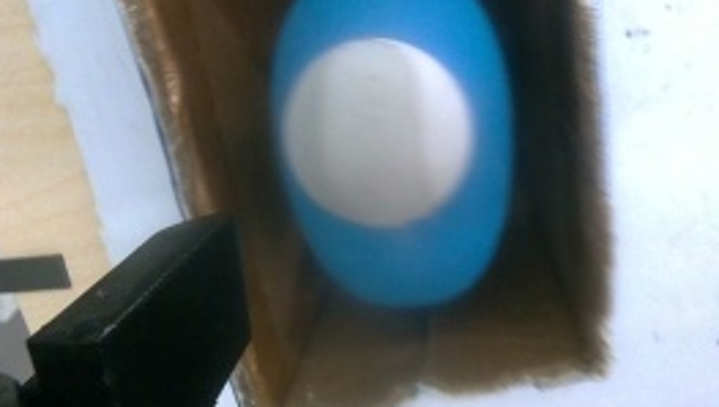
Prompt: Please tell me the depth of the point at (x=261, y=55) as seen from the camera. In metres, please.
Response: 0.210 m

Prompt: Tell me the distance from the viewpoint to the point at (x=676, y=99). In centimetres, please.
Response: 27.3 cm

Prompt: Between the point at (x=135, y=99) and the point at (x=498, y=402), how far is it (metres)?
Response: 0.253 m

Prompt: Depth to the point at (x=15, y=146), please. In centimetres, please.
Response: 34.9 cm

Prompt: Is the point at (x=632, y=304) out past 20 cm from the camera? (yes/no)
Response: Yes

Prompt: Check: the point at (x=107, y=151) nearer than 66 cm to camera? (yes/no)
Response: Yes

